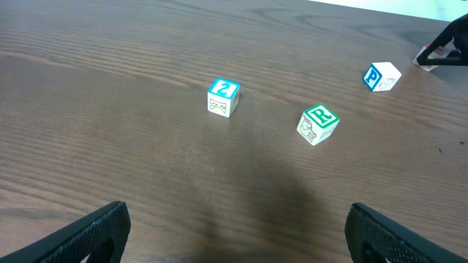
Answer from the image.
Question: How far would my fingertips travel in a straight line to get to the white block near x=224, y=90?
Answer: About 0.188 meters from the white block near x=224, y=90.

